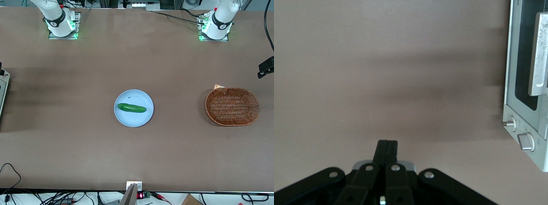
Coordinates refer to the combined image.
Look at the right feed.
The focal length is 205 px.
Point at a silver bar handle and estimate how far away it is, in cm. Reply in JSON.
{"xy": [541, 53], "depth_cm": 32.0}
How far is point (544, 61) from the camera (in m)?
0.323
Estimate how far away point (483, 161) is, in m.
0.598
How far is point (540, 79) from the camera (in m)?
0.331
